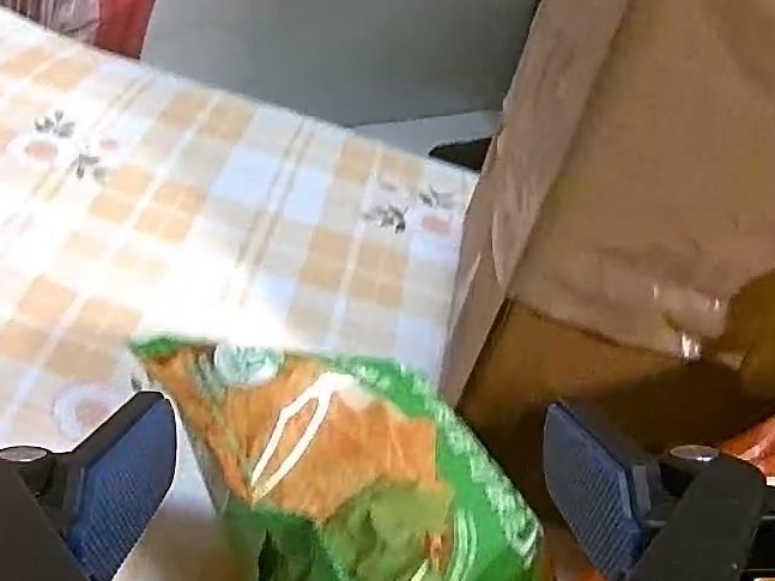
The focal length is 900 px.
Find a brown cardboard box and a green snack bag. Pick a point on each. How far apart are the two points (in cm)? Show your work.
Brown cardboard box: pixel (772, 158), depth ≈ 23.6 cm
Green snack bag: pixel (365, 509), depth ≈ 21.8 cm
Difference across the image ≈ 14.7 cm
Depth difference = 23.6 − 21.8 = 1.8 cm
Total distance = √(difference across the image² + depth difference²) = √(14.7² + 1.8²) = 14.8 cm
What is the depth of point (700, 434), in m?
0.289
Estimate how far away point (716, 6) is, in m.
0.220
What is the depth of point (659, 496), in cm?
10.1
